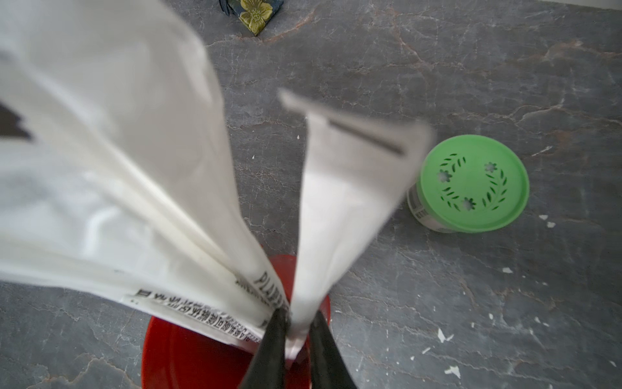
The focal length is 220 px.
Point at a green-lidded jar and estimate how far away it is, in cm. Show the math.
Pixel: (469, 192)
Edges: (468, 135), (468, 232)
Size in pixels = 232 - 135 = 97 px
Physical size ~ 6.7 cm
Distance from the camera = focal length * physical size / size in pixels = 220 * 6.7 / 97 = 15.2 cm
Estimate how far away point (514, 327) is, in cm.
17.3
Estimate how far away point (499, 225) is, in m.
0.147
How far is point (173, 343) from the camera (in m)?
0.126
